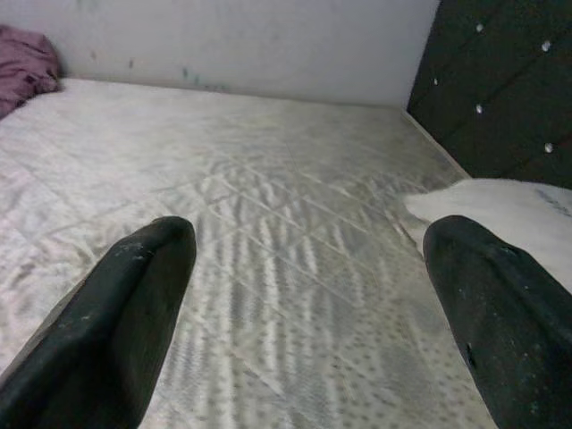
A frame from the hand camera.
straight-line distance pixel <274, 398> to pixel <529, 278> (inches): 17
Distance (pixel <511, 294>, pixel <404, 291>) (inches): 23
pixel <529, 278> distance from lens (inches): 3
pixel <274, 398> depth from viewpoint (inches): 17
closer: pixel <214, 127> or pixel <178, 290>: pixel <178, 290>
